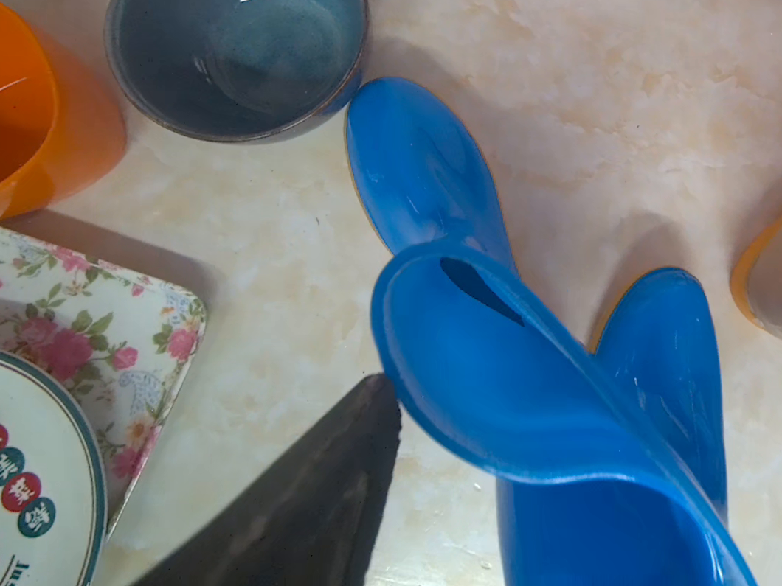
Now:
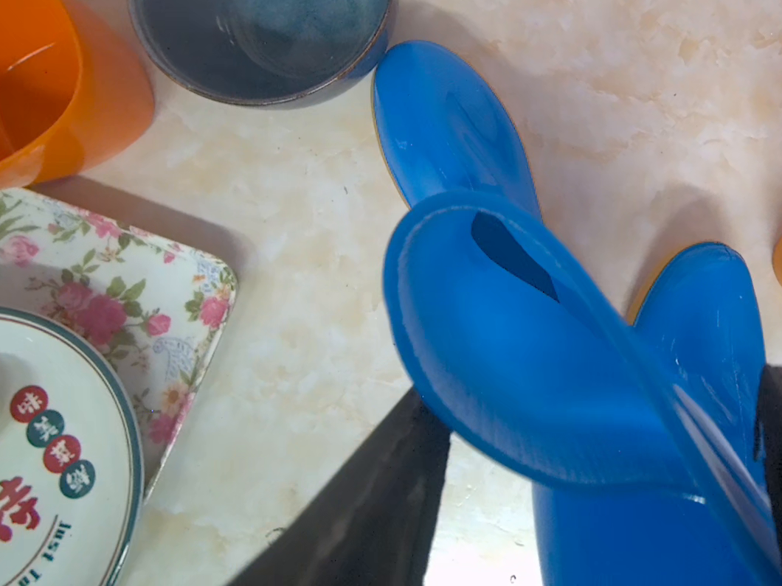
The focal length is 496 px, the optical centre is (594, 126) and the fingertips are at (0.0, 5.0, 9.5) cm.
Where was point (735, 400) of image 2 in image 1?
[690, 418]
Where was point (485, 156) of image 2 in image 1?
[455, 189]
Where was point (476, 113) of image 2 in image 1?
[446, 146]
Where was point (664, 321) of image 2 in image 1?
[626, 343]
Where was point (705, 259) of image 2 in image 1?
[665, 283]
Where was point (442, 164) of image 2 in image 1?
[413, 197]
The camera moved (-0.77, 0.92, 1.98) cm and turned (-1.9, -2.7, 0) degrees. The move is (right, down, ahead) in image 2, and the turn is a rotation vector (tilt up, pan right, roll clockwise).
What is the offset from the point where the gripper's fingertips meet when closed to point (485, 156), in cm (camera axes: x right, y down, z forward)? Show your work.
In image 1: (455, 189)
Lens distortion: small, but non-square pixels can throw off triangulation
Depth ≈ 29.9 cm
Right of the camera = (x - centre x) × depth / focal length = (485 - 594) × 29.9 / 496 = -6.6 cm
Down from the camera = (y - centre y) × depth / focal length = (156 - 126) × 29.9 / 496 = 1.8 cm
From the fingertips = (right, down, depth) - fingertips = (-6.6, 1.8, 29.9) - (0.0, 5.0, 9.5) = (-6.6, -3.2, 20.4) cm
Between the fingers? no
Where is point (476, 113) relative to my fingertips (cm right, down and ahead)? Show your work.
In image 1: (446, 146)
Lens distortion: small, but non-square pixels can throw off triangulation
Depth ≈ 31.2 cm
Right of the camera = (x - centre x) × depth / focal length = (476 - 594) × 31.2 / 496 = -7.4 cm
Down from the camera = (y - centre y) × depth / focal length = (113 - 126) × 31.2 / 496 = -0.8 cm
From the fingertips = (right, down, depth) - fingertips = (-7.4, -0.8, 31.2) - (0.0, 5.0, 9.5) = (-7.4, -5.8, 21.7) cm
Between the fingers? no
